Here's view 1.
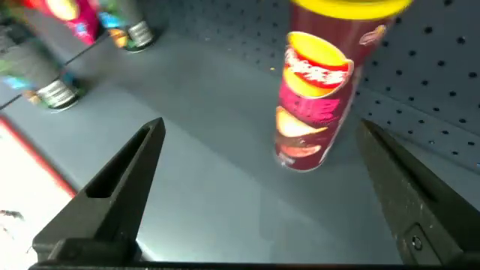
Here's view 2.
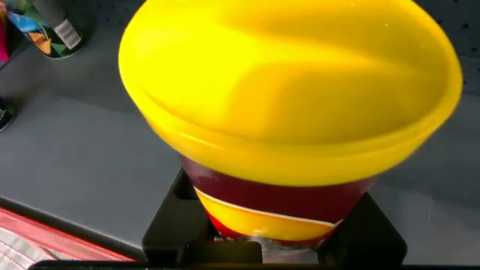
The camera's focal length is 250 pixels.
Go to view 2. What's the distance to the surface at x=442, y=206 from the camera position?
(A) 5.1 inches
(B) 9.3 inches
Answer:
B
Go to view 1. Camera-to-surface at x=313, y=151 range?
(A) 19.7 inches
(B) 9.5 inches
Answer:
B
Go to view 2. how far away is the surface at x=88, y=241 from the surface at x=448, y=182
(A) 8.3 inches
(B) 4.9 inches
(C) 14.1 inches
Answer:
C
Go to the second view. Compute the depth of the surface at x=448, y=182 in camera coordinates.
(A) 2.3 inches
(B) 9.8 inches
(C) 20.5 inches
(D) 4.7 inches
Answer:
B
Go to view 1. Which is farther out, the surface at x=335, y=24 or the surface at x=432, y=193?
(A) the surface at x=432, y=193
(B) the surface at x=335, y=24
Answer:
B
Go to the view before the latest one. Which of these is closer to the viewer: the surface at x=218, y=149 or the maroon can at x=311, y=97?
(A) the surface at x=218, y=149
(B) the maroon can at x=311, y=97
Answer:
B
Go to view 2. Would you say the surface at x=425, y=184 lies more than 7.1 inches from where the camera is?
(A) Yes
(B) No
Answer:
A
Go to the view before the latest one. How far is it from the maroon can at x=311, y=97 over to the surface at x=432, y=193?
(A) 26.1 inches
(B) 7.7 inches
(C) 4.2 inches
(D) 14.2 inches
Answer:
C
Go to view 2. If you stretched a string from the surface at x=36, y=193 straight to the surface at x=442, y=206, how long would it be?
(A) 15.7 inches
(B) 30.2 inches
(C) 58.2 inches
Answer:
A
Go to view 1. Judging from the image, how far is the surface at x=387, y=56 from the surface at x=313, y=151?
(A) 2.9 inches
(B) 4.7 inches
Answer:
B
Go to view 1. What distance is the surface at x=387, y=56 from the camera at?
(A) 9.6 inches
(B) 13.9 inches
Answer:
A
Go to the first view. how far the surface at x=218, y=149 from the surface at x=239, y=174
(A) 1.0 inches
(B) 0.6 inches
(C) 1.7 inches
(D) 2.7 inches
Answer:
C
